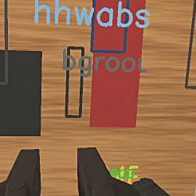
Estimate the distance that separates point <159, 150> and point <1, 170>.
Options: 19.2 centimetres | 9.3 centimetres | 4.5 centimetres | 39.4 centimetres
9.3 centimetres
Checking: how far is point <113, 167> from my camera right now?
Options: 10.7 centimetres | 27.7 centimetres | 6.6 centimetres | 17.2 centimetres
17.2 centimetres
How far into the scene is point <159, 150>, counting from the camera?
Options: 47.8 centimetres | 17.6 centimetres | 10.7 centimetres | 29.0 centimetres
17.6 centimetres
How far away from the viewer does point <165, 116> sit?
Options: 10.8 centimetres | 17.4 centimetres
17.4 centimetres
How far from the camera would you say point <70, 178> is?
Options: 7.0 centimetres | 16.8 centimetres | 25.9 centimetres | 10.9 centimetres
16.8 centimetres
